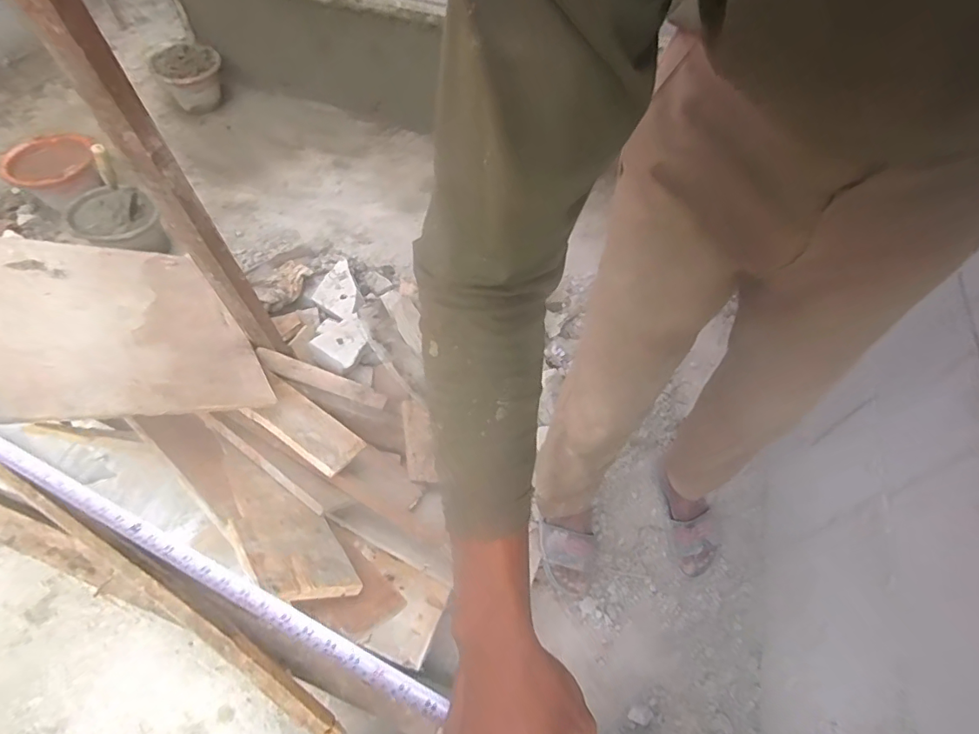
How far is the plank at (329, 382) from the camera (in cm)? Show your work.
Edges: (257, 356), (385, 405)
Real size ≈ 31.4 cm
Size in pixels = √((385 − 257)² + (405 − 356)²) = 137 px
Focal length ≈ 510 px
Depth = focal length × real size ÷ size in pixels = 510 × 31.4 ÷ 137 = 116.9 cm
